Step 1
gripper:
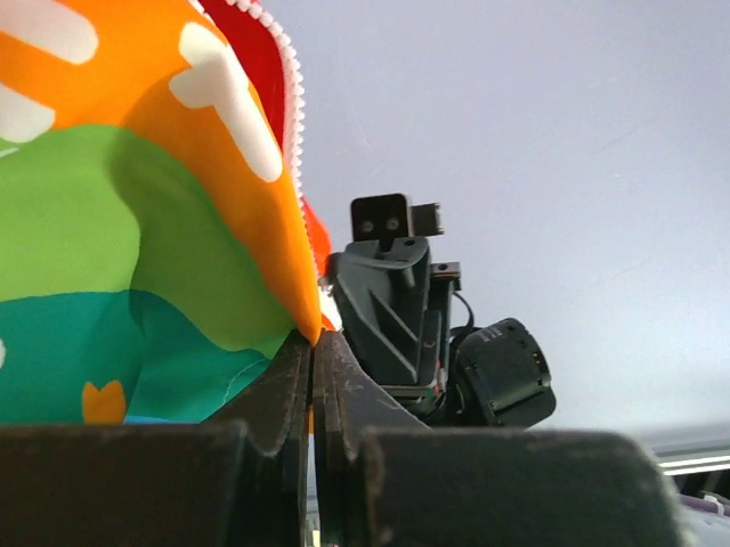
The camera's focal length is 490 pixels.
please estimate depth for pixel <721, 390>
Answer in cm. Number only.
77.3
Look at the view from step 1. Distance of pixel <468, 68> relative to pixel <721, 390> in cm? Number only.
64.3
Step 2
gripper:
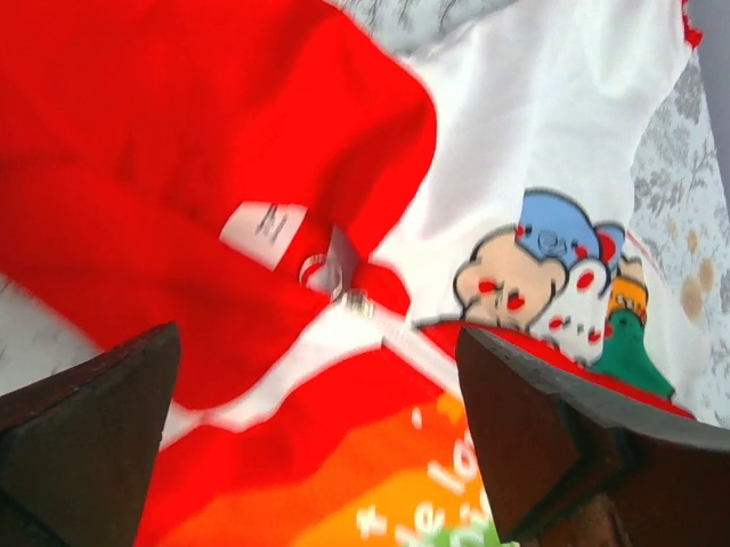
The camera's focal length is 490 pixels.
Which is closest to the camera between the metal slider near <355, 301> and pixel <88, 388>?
pixel <88, 388>
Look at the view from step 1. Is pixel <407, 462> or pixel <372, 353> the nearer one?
pixel <407, 462>
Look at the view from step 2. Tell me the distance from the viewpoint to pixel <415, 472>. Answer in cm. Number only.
25.1
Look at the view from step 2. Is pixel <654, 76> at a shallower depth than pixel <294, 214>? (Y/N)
N
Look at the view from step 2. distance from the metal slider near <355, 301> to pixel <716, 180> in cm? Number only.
45.6
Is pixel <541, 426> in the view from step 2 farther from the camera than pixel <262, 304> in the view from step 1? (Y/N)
N
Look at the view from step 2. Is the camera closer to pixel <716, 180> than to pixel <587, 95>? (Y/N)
N
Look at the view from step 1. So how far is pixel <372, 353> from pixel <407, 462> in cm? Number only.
19.3
